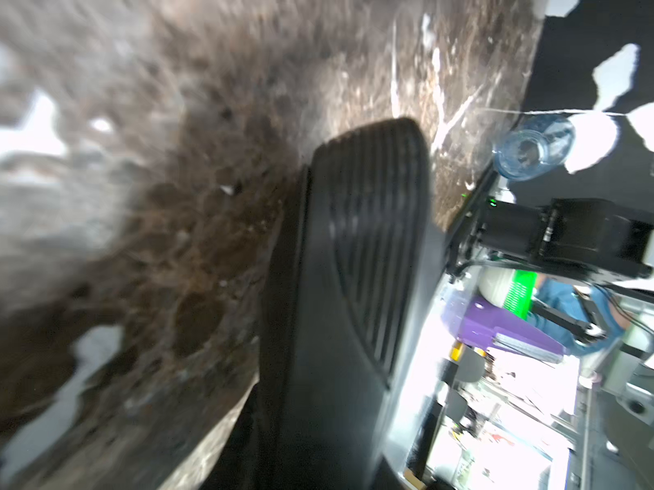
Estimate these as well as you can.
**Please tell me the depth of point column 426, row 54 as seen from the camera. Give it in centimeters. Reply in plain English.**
The camera is 13.3cm from point column 426, row 54.

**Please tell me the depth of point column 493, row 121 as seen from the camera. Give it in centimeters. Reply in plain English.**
The camera is 29.4cm from point column 493, row 121.

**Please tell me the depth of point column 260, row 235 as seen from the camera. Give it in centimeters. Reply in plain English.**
The camera is 8.0cm from point column 260, row 235.

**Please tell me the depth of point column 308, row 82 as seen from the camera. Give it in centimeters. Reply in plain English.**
The camera is 7.8cm from point column 308, row 82.

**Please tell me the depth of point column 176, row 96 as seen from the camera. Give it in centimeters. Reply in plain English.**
The camera is 5.1cm from point column 176, row 96.

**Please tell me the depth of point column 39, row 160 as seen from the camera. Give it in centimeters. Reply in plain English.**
The camera is 3.8cm from point column 39, row 160.

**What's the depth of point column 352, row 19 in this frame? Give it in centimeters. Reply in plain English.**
8.5cm from the camera.

